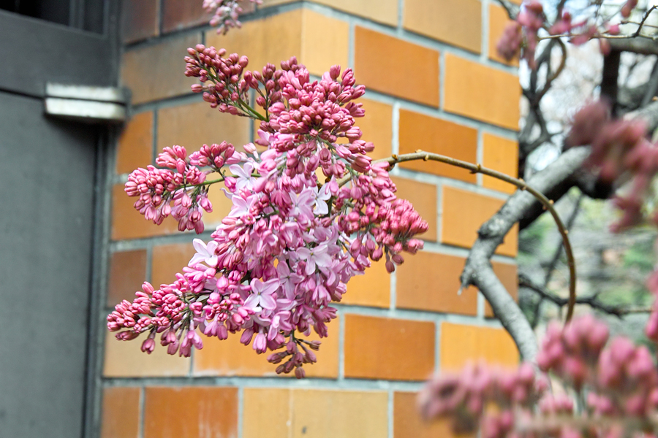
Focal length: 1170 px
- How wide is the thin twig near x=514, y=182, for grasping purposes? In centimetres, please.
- 0.6 cm
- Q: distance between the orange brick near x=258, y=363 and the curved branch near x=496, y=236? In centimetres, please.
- 25.5 cm
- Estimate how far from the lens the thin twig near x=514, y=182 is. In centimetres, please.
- 90.6 cm
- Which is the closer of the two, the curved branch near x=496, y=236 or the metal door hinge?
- The curved branch
